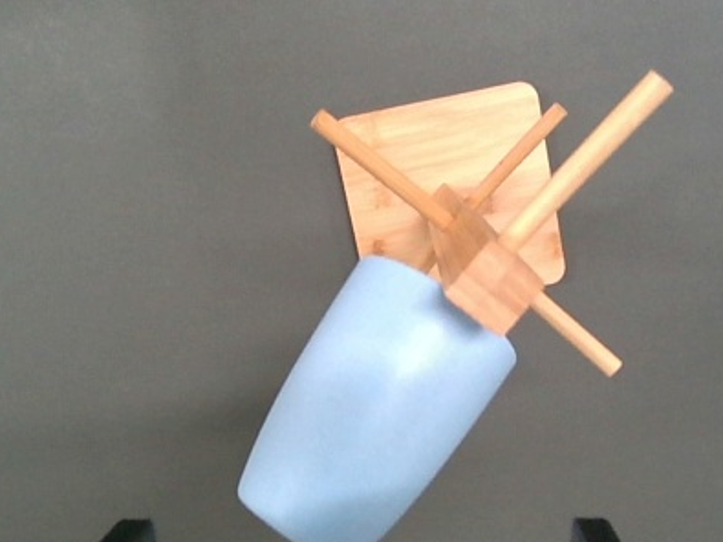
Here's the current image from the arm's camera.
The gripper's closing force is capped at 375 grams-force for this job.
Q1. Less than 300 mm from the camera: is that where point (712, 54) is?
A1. No

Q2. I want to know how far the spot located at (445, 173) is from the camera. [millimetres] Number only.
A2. 556

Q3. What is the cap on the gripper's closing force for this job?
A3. The closing force is capped at 375 grams-force.

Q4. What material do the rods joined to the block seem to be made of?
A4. Wood

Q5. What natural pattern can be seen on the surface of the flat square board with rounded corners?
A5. Grain

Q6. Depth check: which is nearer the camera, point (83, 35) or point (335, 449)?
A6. point (335, 449)

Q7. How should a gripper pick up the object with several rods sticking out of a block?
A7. Grip it by one of the rods that sticks out freely and lift slowly so it doesn't knock the other items.

